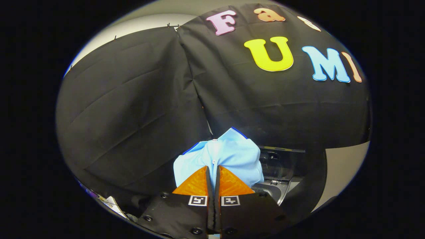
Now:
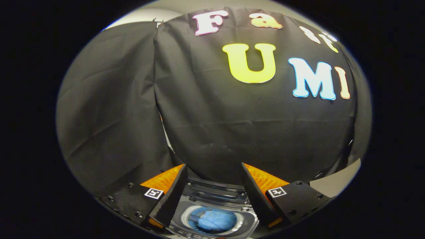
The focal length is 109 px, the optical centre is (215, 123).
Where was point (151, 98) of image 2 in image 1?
[192, 91]
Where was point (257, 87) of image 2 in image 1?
[281, 74]
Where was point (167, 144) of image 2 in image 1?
[208, 129]
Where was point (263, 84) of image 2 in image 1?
[285, 71]
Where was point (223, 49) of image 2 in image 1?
[245, 45]
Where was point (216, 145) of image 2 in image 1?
[252, 128]
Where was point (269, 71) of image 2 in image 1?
[288, 60]
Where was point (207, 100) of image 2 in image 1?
[240, 89]
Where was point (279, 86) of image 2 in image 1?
[299, 72]
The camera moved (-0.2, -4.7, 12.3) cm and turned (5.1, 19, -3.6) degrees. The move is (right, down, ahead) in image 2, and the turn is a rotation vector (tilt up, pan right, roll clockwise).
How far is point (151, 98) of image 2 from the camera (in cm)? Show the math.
In image 1: (192, 91)
Lens distortion: too large to triangulate
Estimated depth ≈ 58.9 cm
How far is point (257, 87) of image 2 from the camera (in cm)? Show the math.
In image 1: (281, 74)
Lens distortion: too large to triangulate
Estimated depth ≈ 59.1 cm
